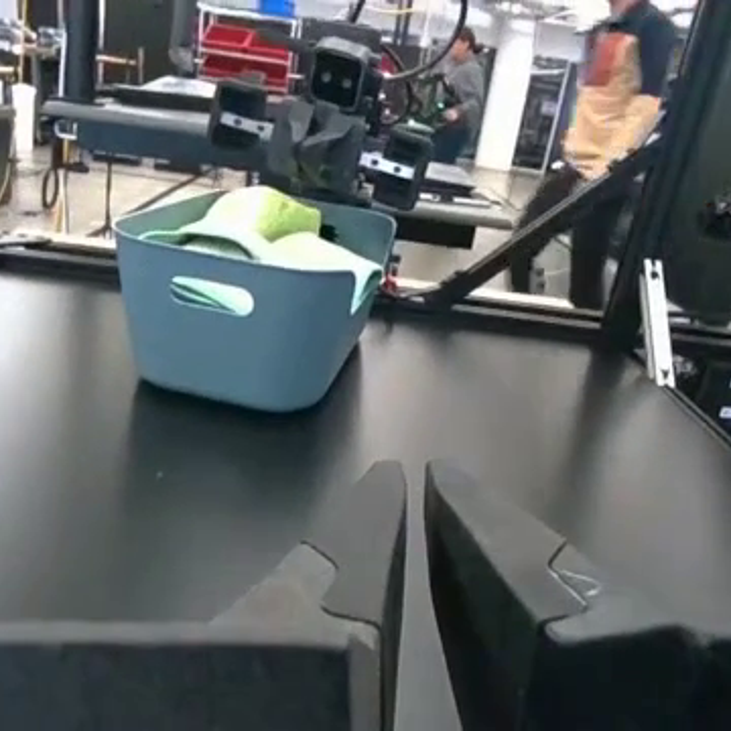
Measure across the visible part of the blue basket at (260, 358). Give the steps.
True size ≈ 18.1 cm
Edge pixels: (118, 247), (334, 380)
Size in pixels = √((334 - 118)² + (380 - 247)²) = 254 px
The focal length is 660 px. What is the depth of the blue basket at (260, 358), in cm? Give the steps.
Distance = focal length · true size / size in pixels = 660 · 18.1 / 254 = 47.0 cm
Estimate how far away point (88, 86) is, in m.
1.09
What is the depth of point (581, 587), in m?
0.06
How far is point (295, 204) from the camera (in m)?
0.63
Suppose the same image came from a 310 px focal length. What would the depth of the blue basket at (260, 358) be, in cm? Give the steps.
Distance = focal length · true size / size in pixels = 310 · 18.1 / 254 = 22.1 cm
